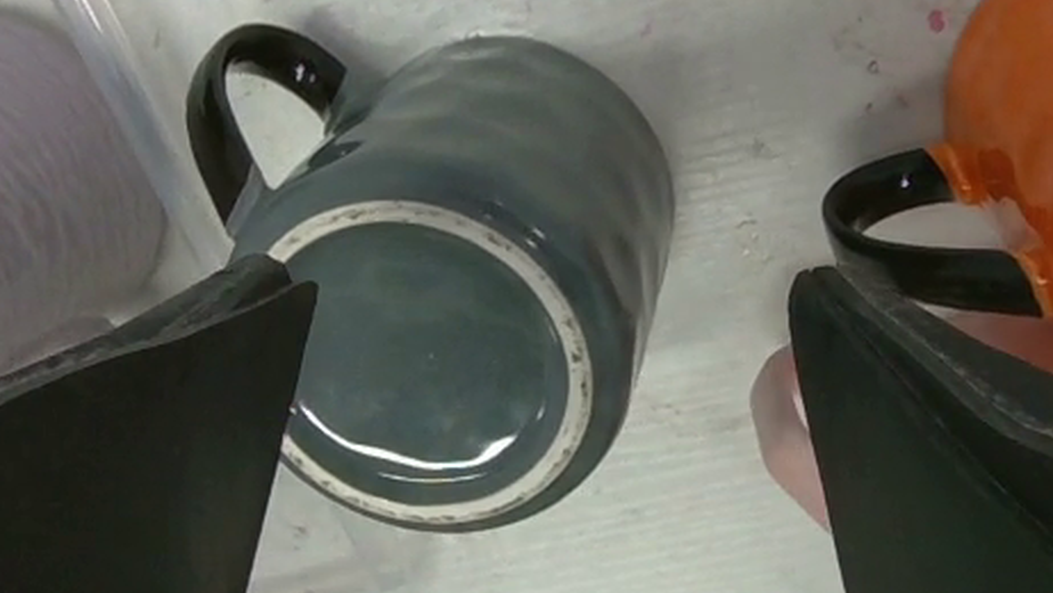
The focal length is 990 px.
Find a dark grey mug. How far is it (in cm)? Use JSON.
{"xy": [472, 215], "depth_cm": 17.6}
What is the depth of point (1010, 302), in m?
0.179
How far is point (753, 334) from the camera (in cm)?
27.1
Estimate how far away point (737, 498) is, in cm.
28.9
